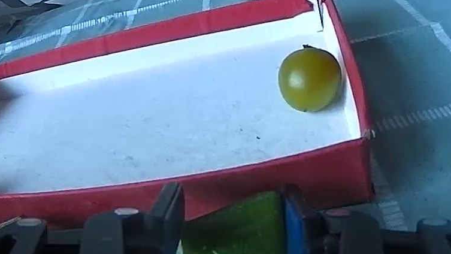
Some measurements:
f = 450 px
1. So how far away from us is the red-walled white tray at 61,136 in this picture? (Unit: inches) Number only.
11.6
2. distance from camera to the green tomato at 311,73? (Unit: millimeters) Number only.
237
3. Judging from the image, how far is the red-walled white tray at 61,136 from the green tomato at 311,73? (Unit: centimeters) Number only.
17.6
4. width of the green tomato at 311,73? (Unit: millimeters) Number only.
36
